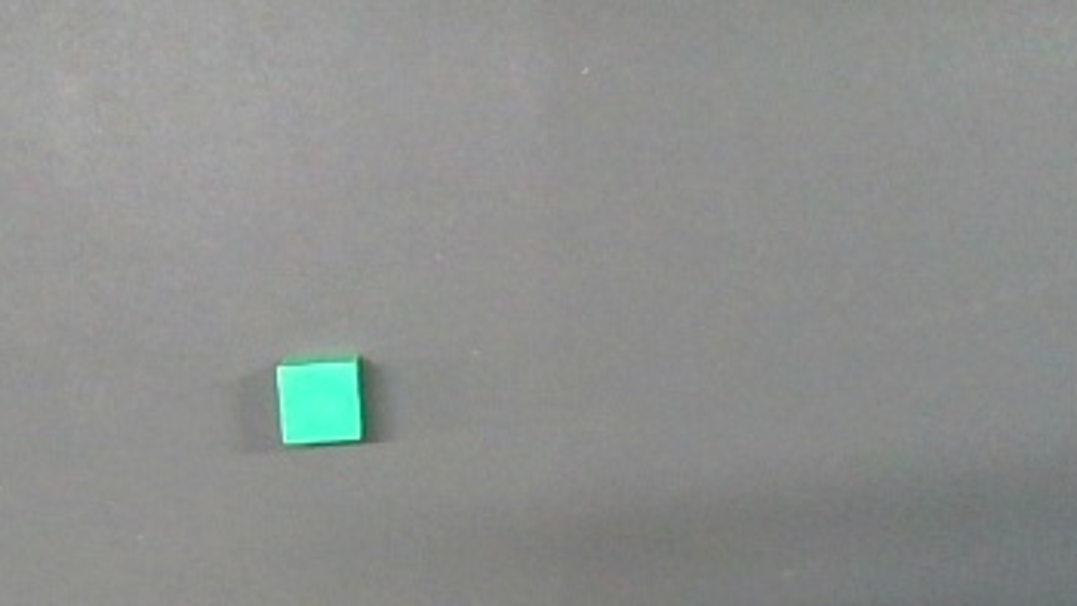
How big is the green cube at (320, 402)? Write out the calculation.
Actual size ≈ 3.9 cm
Opposite edges: (320, 358), (320, 444)
Size in the image = 444 - 358 = 86 px
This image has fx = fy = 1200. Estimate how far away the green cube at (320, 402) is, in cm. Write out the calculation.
Depth = focal length · actual size / size in the image = 1200 · 3.9 / 86 = 54.4 cm
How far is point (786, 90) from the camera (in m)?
0.536
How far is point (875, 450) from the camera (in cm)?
56.6
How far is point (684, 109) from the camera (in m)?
0.538
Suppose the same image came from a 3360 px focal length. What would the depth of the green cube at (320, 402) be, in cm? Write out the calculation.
Depth = focal length · actual size / size in the image = 3360 · 3.9 / 86 = 152.4 cm
